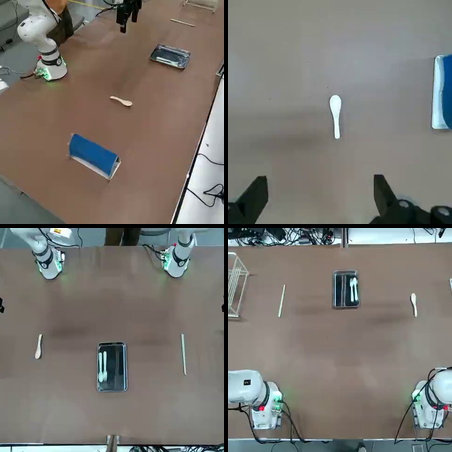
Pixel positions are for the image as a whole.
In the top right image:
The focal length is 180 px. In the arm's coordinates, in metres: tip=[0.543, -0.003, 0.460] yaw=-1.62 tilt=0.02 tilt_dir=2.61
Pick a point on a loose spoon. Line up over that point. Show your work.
Loose spoon: pixel (336, 116)
Spot straight below the gripper: (331, 111)
Error right in the image: about 0.016 m
Error up in the image: about -0.016 m
Image right, in the arm's axes = (cos(yaw), sin(yaw)) = (cos(-1.62), sin(-1.62)) = (-0.049, -0.999)
Image up, in the arm's axes = (-sin(yaw), cos(yaw)) = (0.999, -0.049)
Move = error right * image right + error up * image up = 0.016 * (-0.049, -0.999) + (-0.016) * (0.999, -0.049) = (-0.017, -0.015) m
Target = tip + move = (0.543, -0.003) + (-0.017, -0.015) = (0.526, -0.018) m
Length of the move = sqrt((-0.017)^2 + (-0.015)^2) = 0.023 m
Lined up before the move (within 0.02 m)? 0.023 >= 0.02, so no
